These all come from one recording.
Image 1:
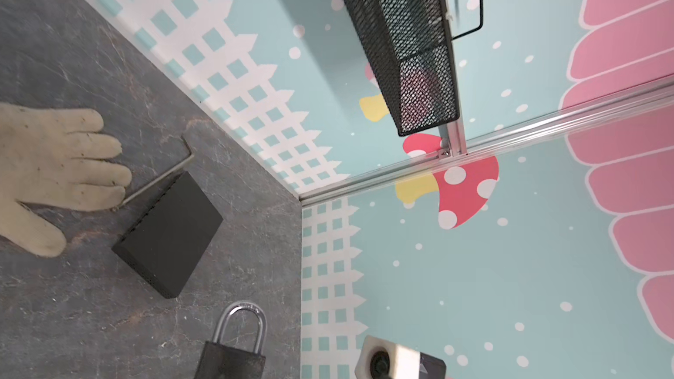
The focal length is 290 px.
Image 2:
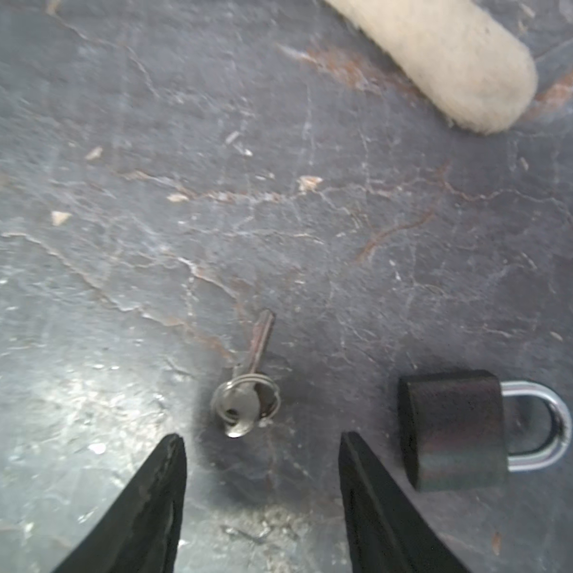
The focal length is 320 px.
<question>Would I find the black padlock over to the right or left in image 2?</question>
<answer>Right.</answer>
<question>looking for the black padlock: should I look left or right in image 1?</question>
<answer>Left.</answer>
